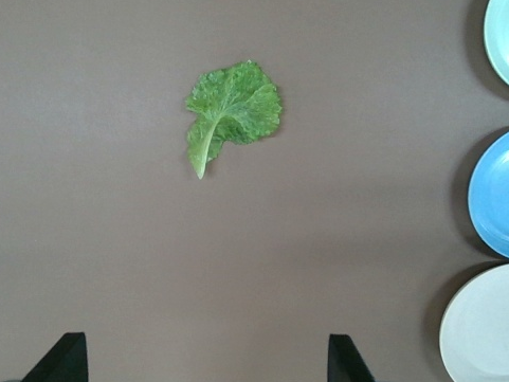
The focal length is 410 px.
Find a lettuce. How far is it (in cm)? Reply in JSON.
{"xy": [235, 102], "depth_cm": 56.6}
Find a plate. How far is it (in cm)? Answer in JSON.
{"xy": [503, 335], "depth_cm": 61.3}
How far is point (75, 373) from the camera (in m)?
0.142
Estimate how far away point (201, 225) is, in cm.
60.9
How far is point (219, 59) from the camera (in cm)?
57.3
